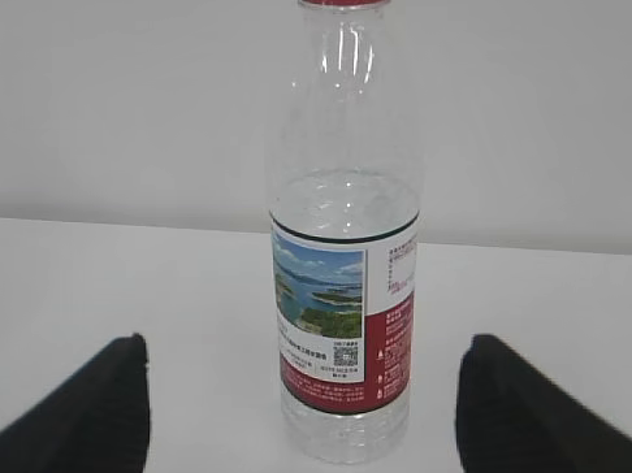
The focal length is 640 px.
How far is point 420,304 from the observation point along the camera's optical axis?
0.415m

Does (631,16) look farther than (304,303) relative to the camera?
Yes

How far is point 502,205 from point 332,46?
0.957 feet

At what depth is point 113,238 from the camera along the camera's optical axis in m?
0.497

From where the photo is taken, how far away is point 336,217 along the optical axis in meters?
0.240

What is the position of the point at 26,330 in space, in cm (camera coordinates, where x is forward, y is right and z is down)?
(40.0, -18.1, 5.9)

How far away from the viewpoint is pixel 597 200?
0.466 meters

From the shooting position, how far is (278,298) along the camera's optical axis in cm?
27.6

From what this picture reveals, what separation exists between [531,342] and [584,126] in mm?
159

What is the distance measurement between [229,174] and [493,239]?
0.689 feet

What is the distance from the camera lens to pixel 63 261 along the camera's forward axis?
469 millimetres

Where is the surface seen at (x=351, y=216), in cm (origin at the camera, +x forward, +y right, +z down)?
(23.9, 1.3, -0.8)

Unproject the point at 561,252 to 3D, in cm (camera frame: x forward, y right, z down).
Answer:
(46.5, 17.6, 1.2)

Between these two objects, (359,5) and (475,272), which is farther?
(475,272)

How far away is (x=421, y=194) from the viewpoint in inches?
18.95

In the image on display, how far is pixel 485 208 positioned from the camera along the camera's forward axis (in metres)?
0.480

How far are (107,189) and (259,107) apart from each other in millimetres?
151

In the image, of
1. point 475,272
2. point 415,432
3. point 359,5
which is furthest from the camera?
point 475,272

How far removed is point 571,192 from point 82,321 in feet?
1.143

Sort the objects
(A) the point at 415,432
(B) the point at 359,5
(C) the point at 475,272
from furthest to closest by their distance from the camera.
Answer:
1. (C) the point at 475,272
2. (A) the point at 415,432
3. (B) the point at 359,5

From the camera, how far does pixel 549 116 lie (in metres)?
0.438

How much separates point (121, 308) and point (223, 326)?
73 millimetres

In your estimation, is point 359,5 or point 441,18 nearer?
point 359,5
